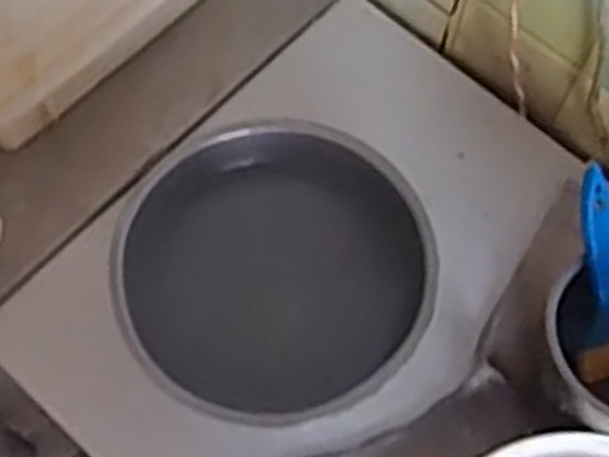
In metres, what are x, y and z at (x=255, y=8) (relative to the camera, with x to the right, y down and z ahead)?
(-0.040, -0.180, 0.814)

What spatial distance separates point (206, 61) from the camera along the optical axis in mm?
793

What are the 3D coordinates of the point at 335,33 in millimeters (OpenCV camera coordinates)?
(25, -160, 814)

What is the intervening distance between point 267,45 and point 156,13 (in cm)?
9.8

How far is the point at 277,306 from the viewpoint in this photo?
2.229 feet

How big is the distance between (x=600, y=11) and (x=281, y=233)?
25.5 cm

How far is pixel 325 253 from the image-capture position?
0.677 metres

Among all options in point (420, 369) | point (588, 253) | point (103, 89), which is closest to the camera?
point (588, 253)

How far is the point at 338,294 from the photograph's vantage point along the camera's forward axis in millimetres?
675

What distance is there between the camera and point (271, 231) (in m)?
0.682

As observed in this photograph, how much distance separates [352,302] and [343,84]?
20.8cm

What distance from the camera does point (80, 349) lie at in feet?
2.344

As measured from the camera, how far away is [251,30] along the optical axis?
80.7 cm

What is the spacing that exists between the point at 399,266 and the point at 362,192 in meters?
0.055

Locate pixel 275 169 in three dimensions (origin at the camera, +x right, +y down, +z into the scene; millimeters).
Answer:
(-20, -40, 682)

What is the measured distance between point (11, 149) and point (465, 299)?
0.352m

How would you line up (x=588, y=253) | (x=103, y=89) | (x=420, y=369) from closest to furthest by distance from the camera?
(x=588, y=253) → (x=420, y=369) → (x=103, y=89)

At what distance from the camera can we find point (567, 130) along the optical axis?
77.2cm

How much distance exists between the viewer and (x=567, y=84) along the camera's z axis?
0.738 metres

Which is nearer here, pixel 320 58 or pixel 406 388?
pixel 406 388

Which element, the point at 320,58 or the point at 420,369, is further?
the point at 320,58

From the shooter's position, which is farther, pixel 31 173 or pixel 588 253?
pixel 31 173

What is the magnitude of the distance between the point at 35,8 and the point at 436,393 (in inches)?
14.57
